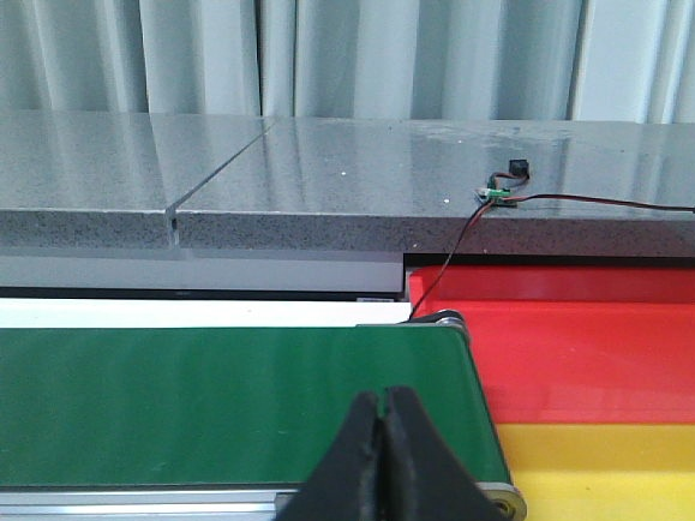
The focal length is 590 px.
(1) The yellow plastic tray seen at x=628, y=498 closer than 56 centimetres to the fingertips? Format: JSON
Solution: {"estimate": true}
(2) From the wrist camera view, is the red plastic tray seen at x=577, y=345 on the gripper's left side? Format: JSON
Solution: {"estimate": false}
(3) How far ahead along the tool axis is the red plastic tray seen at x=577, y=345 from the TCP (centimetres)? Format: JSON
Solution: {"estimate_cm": 37.0}
